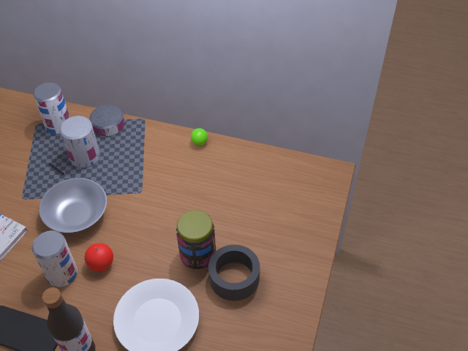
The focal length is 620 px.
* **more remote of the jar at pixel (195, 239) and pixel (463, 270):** pixel (463, 270)
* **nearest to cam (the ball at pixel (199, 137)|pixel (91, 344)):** pixel (91, 344)
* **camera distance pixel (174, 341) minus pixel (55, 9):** -0.58 m
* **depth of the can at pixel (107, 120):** 1.55 m
